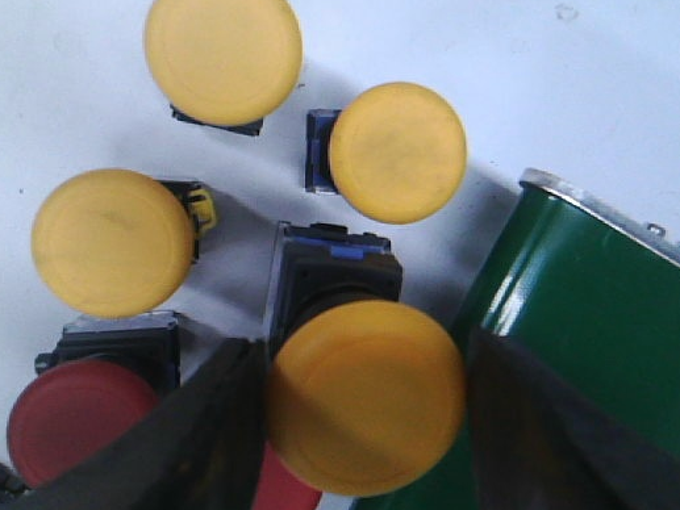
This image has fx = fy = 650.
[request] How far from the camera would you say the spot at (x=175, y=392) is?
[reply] around 95mm
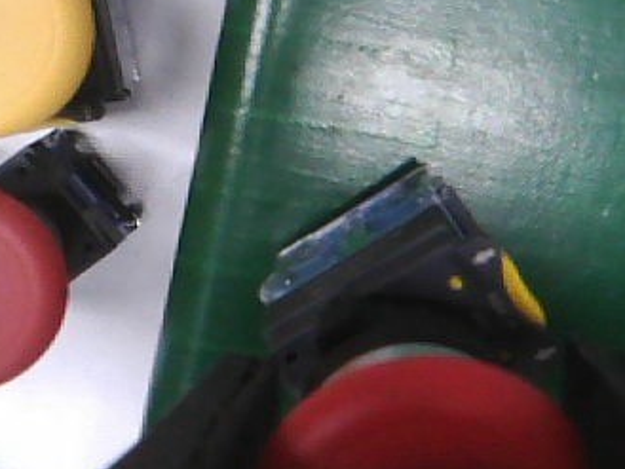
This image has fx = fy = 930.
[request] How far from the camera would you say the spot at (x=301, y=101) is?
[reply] around 171mm
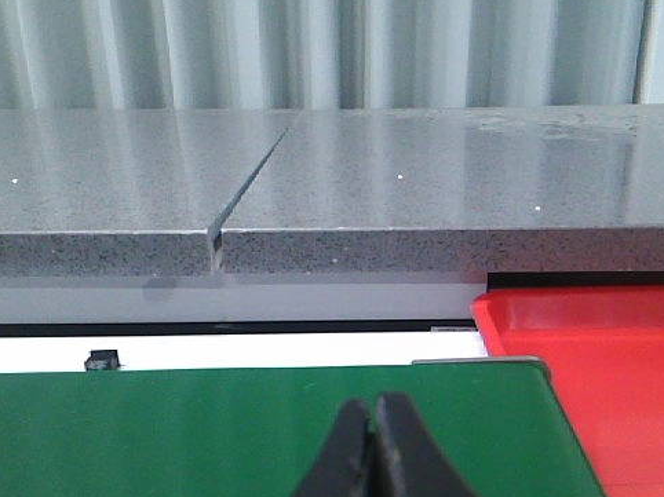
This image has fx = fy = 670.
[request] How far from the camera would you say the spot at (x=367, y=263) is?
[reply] around 530mm
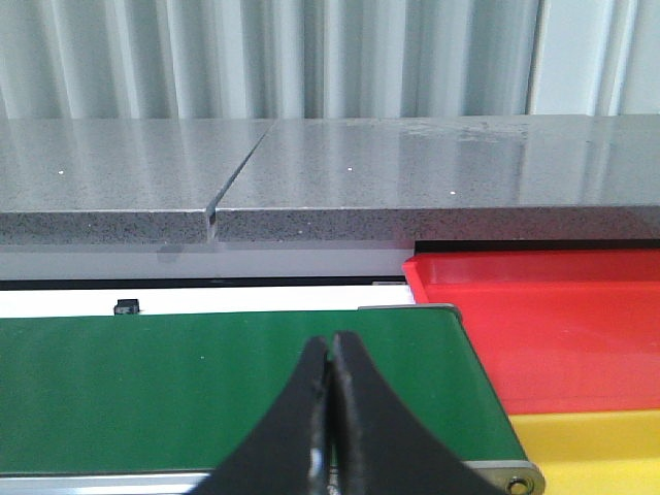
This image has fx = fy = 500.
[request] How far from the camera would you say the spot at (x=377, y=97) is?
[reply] around 1055mm
